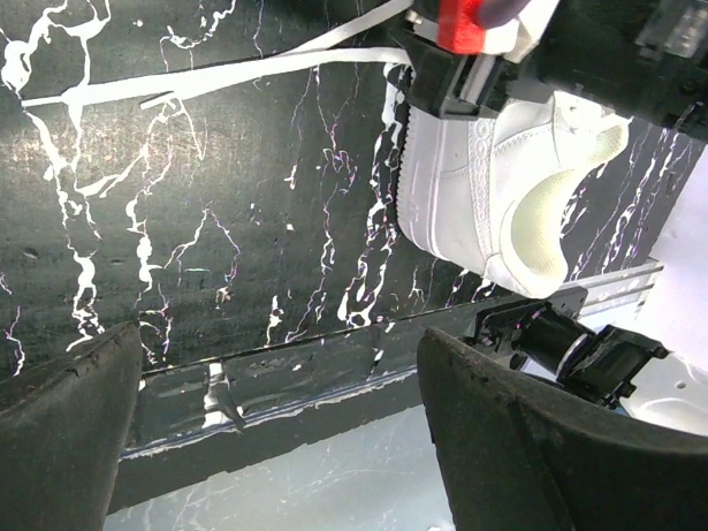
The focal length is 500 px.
1. Depth reading at the white sneaker, in centimetres? No need to be exact.
Approx. 29 centimeters
2. Based on this wrist cam shot, is the white sneaker left of where the TCP is now?
No
